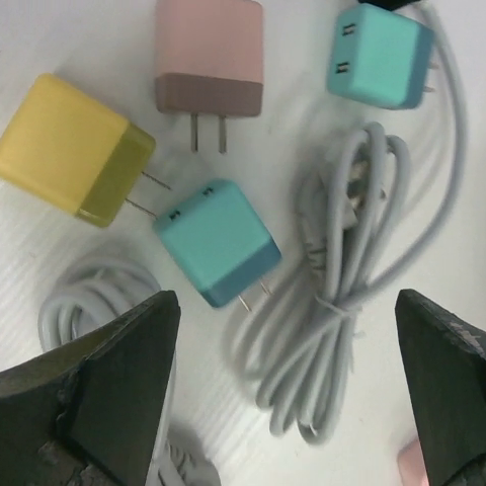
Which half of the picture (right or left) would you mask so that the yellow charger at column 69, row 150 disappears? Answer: left
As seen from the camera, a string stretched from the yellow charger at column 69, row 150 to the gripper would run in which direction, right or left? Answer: right
